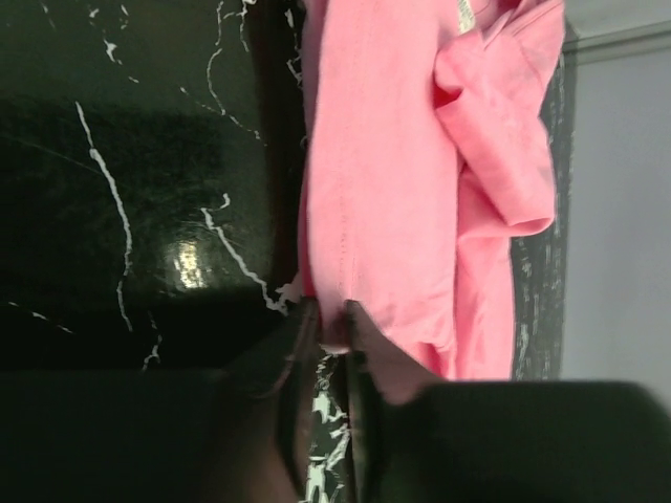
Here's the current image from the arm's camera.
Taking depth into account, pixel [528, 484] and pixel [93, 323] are 9.8 cm apart.
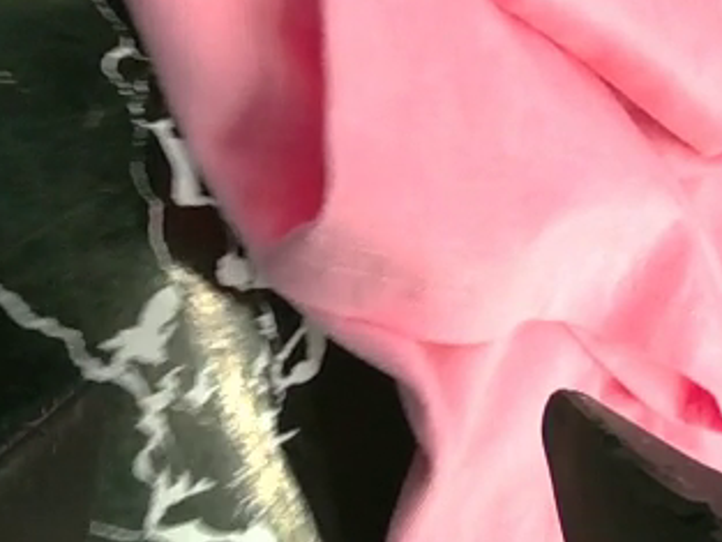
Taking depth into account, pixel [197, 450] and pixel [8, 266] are 5.4 cm apart.
